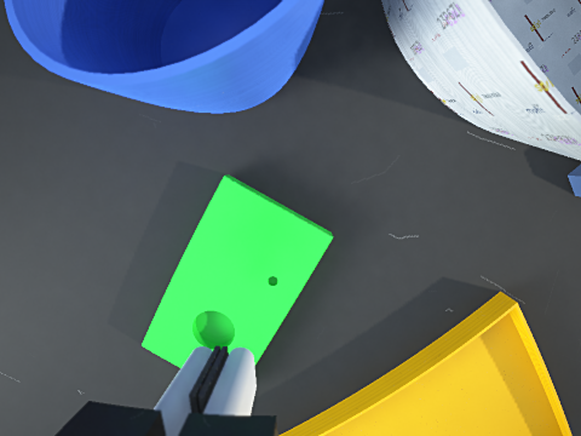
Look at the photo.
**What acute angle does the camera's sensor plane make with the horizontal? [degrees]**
9 deg

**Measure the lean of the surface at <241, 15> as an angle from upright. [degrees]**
90 deg

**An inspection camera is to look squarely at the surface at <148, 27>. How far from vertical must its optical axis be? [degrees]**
83 deg

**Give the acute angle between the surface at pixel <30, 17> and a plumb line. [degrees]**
0 deg

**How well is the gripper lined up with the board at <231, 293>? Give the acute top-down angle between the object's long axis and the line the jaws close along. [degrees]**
59 deg

